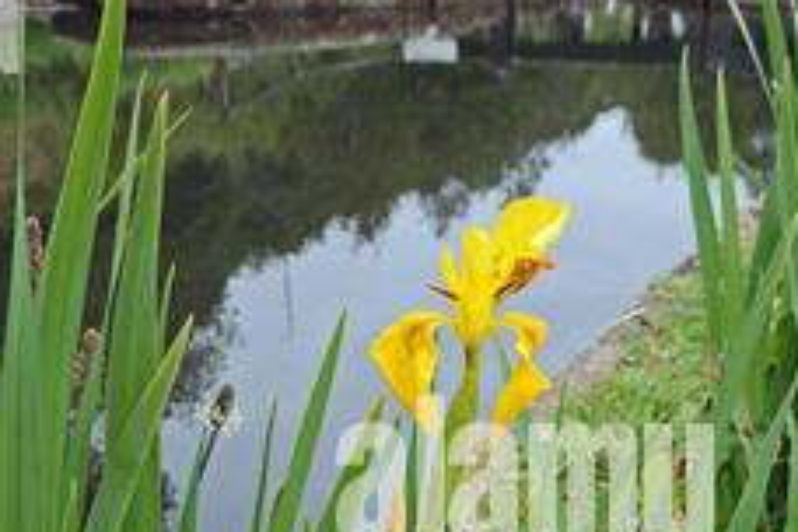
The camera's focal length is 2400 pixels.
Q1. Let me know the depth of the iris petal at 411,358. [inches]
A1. Approximately 37.5 inches.

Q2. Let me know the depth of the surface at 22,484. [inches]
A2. Approximately 35.8 inches.

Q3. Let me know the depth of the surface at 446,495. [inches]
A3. Approximately 38.7 inches.

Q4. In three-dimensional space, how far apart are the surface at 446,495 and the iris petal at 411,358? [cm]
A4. Approximately 6.2 centimeters.

